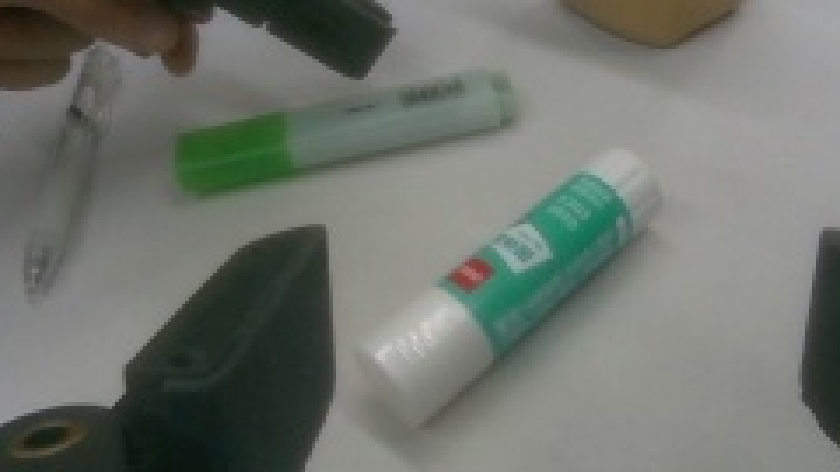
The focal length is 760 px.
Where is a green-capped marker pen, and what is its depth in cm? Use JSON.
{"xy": [246, 152], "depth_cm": 26.6}
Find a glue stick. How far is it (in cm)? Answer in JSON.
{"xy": [442, 340], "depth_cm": 18.5}
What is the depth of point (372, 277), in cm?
23.3
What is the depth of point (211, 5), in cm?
22.1
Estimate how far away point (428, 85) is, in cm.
27.8
